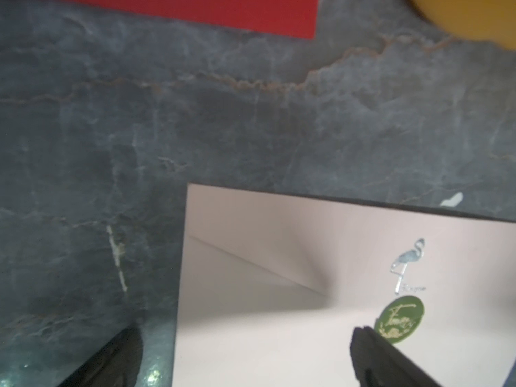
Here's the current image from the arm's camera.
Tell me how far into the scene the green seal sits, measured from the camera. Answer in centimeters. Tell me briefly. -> Depth: 12.4 cm.
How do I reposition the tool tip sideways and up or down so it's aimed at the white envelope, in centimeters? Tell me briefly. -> Shift it 1.9 cm right and 1.6 cm up.
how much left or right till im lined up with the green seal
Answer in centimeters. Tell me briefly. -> Close to 8.4 cm right.
